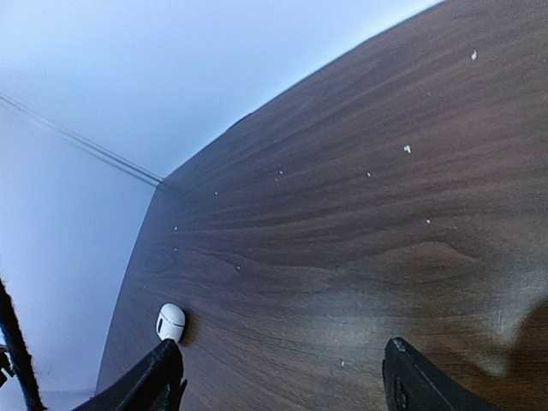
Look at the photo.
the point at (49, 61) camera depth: 42.6 cm
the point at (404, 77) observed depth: 20.1 cm
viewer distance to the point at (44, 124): 65.8 cm
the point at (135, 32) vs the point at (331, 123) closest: the point at (331, 123)
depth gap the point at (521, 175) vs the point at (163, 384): 3.5 cm
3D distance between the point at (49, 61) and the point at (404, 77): 65.5 cm
